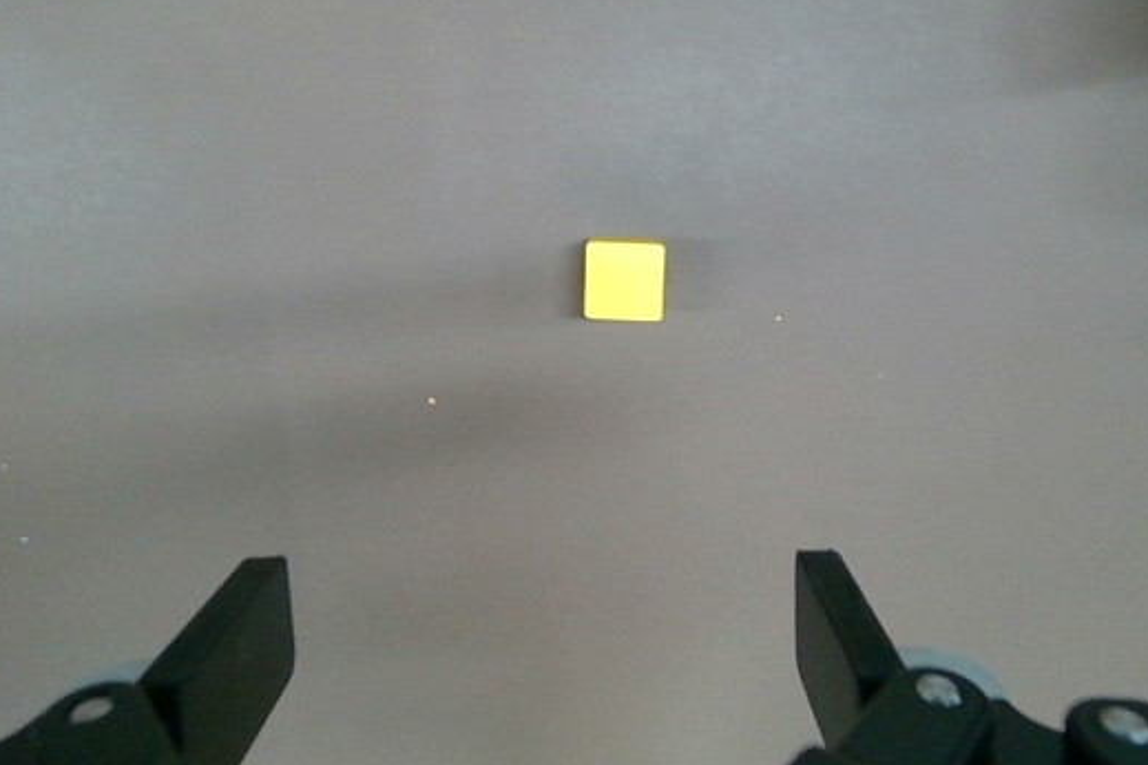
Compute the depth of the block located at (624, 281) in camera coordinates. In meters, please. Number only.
0.540

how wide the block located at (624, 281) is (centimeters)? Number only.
5.3

